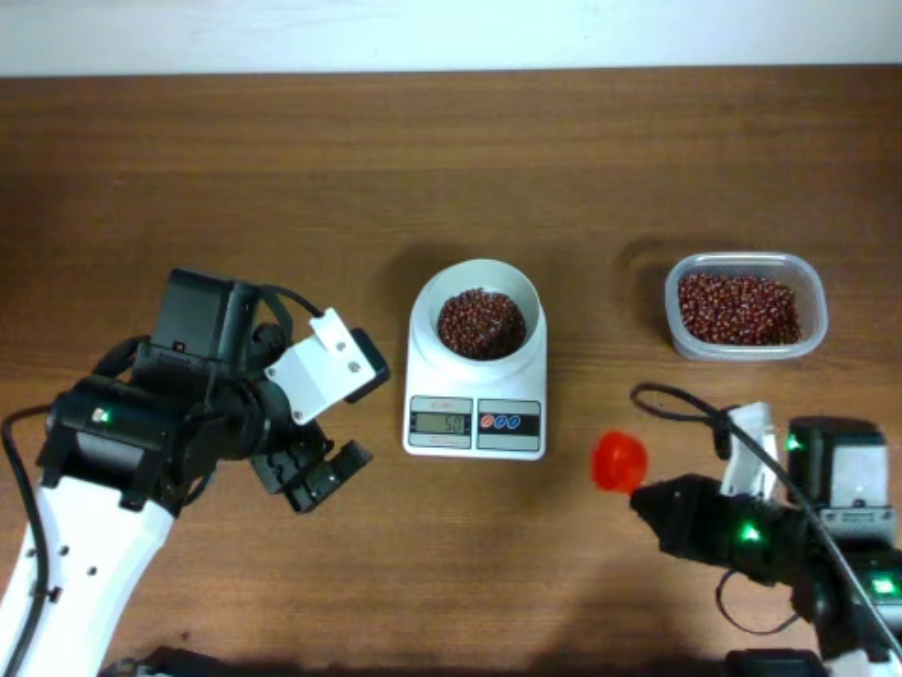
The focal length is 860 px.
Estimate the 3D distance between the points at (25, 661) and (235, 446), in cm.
19.2
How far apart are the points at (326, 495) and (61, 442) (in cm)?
22.0
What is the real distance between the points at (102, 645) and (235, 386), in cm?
19.0
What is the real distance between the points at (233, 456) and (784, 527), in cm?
39.4
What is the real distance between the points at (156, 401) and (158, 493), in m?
0.051
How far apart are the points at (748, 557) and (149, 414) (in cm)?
44.1
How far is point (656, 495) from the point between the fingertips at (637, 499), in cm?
2.8
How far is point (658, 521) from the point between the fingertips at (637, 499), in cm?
4.2
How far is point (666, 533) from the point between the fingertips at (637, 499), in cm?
9.1
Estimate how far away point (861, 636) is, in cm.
49.8
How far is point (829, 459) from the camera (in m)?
0.569
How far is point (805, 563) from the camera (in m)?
0.554
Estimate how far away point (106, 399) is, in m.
0.475
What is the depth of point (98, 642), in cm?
45.0
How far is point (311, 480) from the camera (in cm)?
64.0
